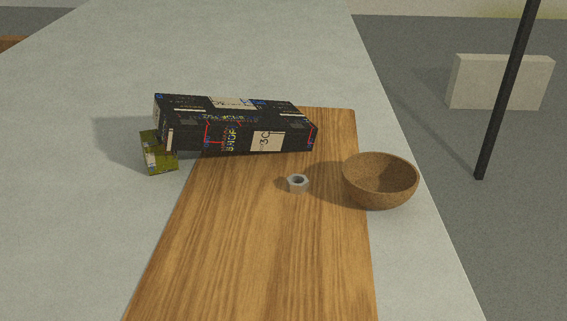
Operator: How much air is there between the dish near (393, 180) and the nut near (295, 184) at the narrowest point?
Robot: 0.042 metres
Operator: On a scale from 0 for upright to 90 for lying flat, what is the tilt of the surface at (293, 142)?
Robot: 0 deg
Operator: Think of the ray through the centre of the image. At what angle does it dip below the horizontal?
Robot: 33 deg
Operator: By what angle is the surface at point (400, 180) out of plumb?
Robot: 33 deg
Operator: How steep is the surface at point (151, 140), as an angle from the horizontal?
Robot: 0 deg
